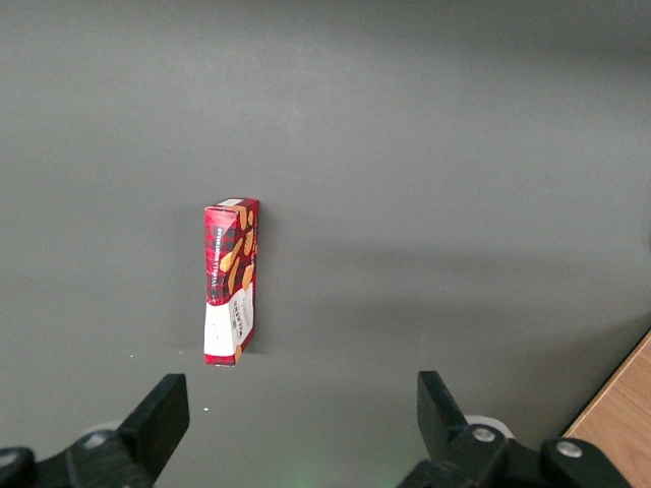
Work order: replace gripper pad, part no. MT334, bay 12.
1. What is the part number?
MT334
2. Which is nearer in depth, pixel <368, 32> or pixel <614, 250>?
Pixel <368, 32> is closest.
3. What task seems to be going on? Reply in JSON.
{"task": "possibly reaching for the box to pick it up", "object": "red and white box", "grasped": false}
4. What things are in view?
A red and white box, a grey surface, two black gripper fingers and a piece of wood-grained material.
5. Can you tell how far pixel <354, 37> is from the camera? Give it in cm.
Its depth is about 47.4 cm.
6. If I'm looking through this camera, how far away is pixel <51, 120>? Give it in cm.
The camera is 50.3 cm from pixel <51, 120>.
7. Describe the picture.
A small red and white box with pictures of nuts or snacks on it sits on a plain grey surface, with black gripper fingers at the bottom edge and a wood-grained corner at the lower right.
